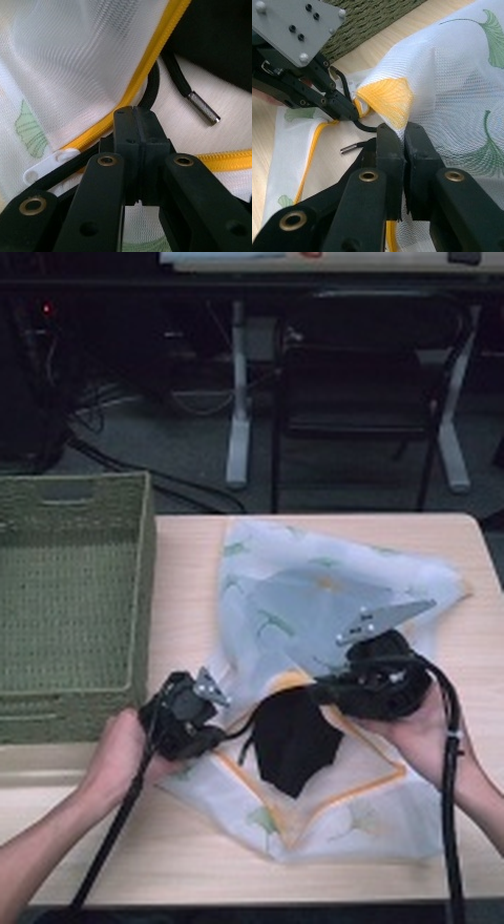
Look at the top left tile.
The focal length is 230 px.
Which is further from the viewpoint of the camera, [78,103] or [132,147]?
[78,103]

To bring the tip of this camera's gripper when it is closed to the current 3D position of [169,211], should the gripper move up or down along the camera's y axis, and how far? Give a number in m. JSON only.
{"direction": "down", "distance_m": 0.019}

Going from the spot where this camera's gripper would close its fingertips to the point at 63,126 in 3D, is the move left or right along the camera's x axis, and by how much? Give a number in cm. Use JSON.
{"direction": "left", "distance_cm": 3.3}

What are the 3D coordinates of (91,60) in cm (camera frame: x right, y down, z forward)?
(-1.6, -3.0, 10.3)

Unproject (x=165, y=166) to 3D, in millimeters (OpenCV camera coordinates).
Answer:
(11, 12, 66)

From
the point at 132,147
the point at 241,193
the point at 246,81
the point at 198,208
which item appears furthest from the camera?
the point at 246,81

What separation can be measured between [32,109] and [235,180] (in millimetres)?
97

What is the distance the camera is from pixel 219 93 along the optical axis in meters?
0.12

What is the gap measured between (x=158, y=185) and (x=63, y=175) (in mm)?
39

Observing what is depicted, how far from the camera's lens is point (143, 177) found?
7.6 centimetres

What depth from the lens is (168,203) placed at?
6.9 cm

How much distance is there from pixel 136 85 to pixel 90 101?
0.02 metres

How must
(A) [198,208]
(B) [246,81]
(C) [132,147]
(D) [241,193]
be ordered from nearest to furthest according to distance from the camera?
(A) [198,208]
(C) [132,147]
(D) [241,193]
(B) [246,81]

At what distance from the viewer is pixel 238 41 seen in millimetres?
120

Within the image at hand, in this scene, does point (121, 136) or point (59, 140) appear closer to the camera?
point (121, 136)

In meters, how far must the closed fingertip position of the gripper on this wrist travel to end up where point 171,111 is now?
0.02

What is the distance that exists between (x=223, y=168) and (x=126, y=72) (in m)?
0.06

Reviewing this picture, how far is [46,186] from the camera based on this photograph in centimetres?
8.9

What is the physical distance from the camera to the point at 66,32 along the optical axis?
0.10 metres

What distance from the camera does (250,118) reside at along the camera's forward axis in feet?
0.39

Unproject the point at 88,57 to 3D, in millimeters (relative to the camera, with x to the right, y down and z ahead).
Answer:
(-17, -31, 103)

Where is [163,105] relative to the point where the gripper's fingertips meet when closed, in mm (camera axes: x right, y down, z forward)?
(14, -18, 3)

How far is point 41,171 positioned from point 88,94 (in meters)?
0.04

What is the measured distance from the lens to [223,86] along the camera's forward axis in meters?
0.12

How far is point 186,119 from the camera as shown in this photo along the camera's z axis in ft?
0.38

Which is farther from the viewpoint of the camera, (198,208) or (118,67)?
(118,67)

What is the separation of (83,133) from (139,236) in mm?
52
